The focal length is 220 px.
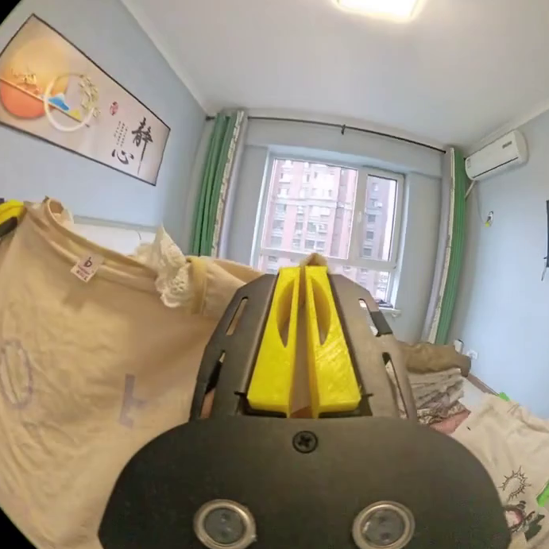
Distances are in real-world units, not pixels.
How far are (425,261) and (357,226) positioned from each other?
3.773 feet

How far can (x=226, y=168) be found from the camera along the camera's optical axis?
2.785 meters

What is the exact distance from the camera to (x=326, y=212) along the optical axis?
3.095 metres

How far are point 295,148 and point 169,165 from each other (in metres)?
1.674

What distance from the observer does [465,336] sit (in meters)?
2.259

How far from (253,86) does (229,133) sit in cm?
72.5

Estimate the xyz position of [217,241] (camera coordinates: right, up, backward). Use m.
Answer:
(-0.751, 0.419, -2.879)

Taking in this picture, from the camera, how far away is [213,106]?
2683 mm

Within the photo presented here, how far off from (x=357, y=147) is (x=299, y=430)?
3360mm

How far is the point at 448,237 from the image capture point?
97.27 inches

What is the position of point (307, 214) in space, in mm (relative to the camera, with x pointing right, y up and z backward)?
(467, 869, -3127)

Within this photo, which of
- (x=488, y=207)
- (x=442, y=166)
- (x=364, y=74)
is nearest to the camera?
(x=364, y=74)

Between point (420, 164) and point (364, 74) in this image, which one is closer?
point (364, 74)

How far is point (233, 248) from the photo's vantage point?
3.118 m

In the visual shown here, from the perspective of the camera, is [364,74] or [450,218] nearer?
[364,74]

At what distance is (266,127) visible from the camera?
9.132 feet

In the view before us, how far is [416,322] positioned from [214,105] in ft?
14.383

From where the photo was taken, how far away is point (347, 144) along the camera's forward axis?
105.26 inches

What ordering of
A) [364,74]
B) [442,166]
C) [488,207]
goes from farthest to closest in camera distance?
[442,166] → [488,207] → [364,74]

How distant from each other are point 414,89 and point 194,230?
3.240 meters

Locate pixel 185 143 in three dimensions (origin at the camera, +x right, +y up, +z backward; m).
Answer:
(-1.224, 1.701, -2.579)

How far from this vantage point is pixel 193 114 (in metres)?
2.525
